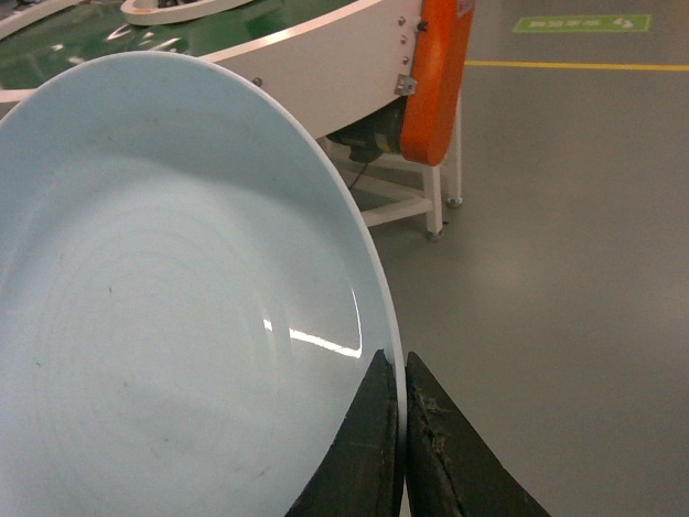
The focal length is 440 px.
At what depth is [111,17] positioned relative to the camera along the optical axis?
155.7cm

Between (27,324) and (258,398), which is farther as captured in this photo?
(27,324)

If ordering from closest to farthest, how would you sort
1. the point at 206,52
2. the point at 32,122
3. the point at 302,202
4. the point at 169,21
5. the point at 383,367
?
the point at 383,367, the point at 302,202, the point at 32,122, the point at 206,52, the point at 169,21

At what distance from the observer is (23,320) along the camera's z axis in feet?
0.490

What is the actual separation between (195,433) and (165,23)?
1529mm

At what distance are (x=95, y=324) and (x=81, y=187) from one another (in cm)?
4.6

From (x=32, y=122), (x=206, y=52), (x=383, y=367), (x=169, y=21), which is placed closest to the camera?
(x=383, y=367)

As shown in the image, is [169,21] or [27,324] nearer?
[27,324]

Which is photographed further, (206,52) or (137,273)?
(206,52)

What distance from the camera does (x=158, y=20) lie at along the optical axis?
4.385 ft

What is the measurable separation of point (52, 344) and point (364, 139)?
1200 millimetres

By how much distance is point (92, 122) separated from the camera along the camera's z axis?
0.138 metres

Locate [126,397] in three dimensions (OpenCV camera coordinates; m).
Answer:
(-0.067, 0.043, 0.135)

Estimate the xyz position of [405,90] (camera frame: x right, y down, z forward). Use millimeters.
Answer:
(155, -429, 1129)

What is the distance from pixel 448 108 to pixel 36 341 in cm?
118.1

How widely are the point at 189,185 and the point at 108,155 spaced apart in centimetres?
3.1

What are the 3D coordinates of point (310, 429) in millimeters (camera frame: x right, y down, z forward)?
(-8, 41, 105)

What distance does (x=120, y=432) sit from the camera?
0.438ft

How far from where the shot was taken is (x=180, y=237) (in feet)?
0.444

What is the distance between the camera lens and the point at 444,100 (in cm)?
114.8

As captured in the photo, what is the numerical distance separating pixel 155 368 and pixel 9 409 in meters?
0.056

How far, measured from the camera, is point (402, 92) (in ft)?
3.712

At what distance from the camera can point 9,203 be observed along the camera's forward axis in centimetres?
14.7
